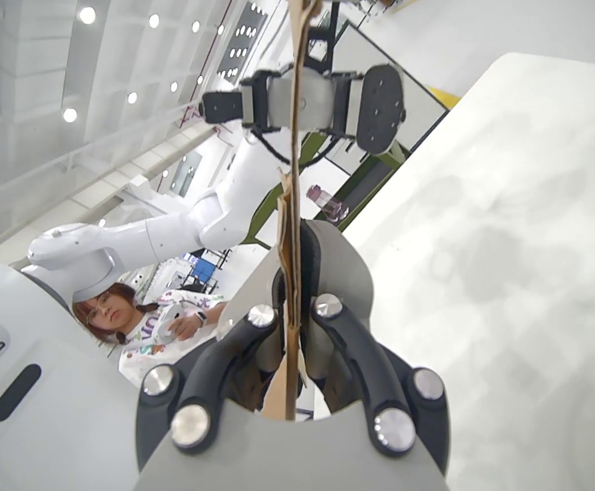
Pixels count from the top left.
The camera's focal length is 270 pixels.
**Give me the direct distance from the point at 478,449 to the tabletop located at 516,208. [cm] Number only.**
25.3

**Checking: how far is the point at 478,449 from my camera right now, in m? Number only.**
0.224

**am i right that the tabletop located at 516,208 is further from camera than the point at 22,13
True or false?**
False.

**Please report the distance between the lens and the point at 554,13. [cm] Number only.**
111.1

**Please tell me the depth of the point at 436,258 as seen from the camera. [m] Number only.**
0.377

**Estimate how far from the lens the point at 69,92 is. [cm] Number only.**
402.8

